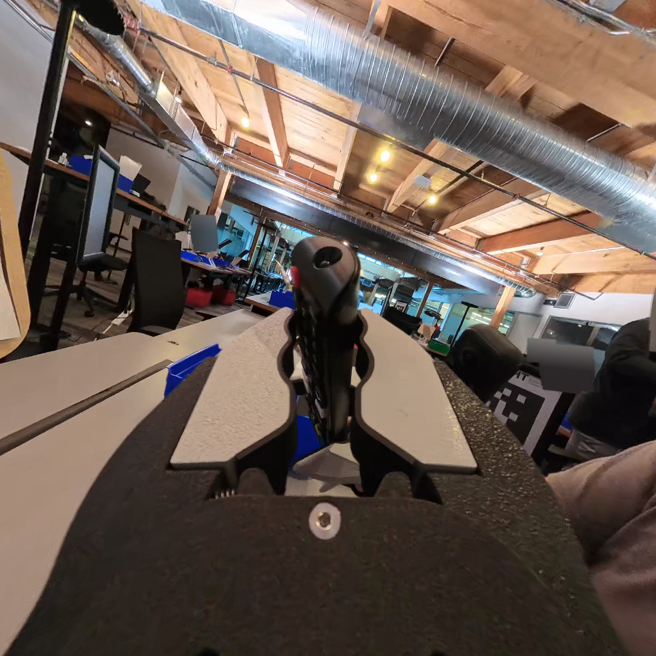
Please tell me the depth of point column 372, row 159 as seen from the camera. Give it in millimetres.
4808 mm

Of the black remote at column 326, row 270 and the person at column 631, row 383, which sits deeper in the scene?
The person

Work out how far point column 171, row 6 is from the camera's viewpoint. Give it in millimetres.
2078 mm

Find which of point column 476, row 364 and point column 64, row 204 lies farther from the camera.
Point column 64, row 204

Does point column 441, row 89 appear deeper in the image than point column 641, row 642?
Yes

